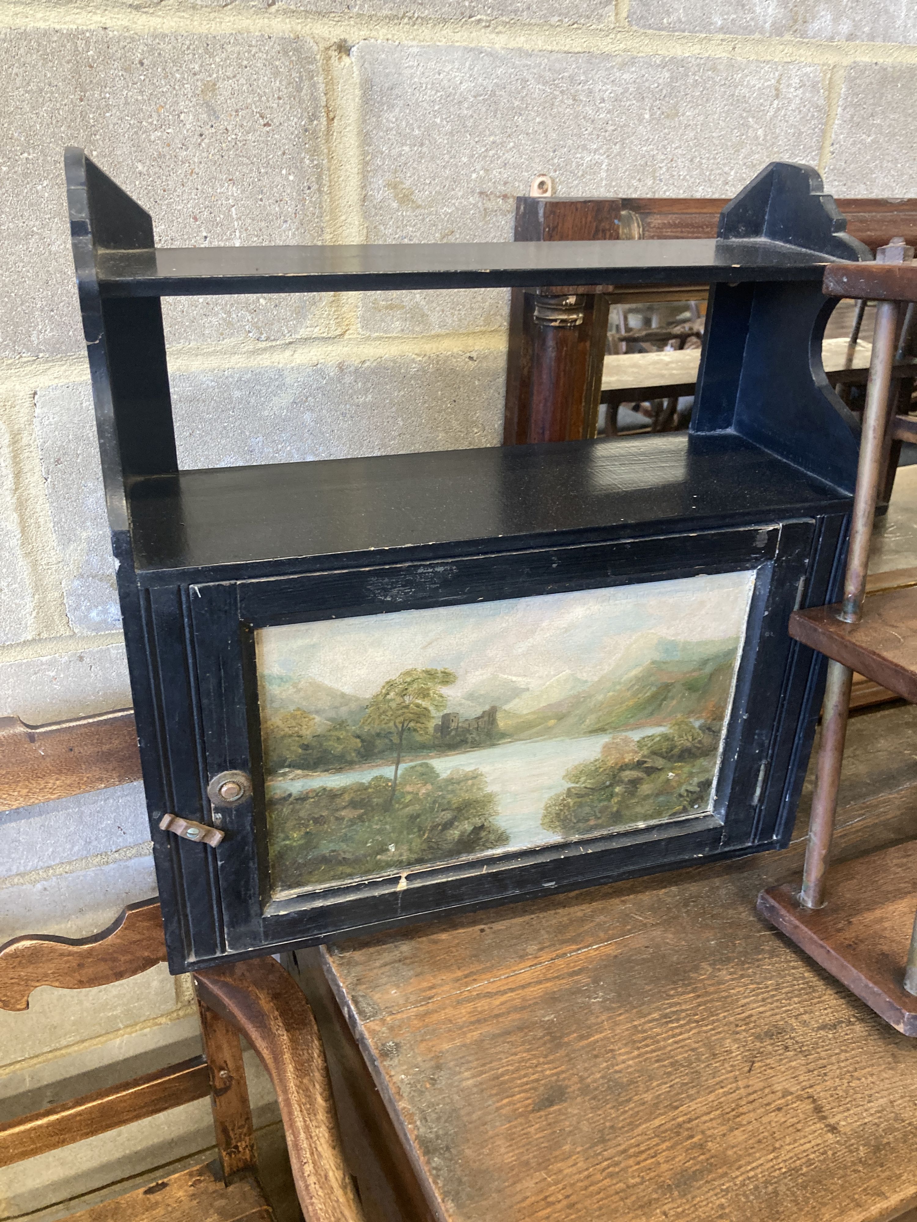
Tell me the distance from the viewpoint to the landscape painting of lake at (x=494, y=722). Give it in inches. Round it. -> Somewhere near 36 inches.
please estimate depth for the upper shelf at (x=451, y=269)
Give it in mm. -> I'd estimate 817 millimeters.
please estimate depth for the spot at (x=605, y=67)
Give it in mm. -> It's roughly 1119 millimeters from the lens.
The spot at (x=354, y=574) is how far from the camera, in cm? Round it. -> Looks like 82 centimeters.
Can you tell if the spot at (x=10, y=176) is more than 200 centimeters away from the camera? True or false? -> false
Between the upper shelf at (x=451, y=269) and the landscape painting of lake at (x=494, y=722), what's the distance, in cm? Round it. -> My estimate is 29 centimeters.
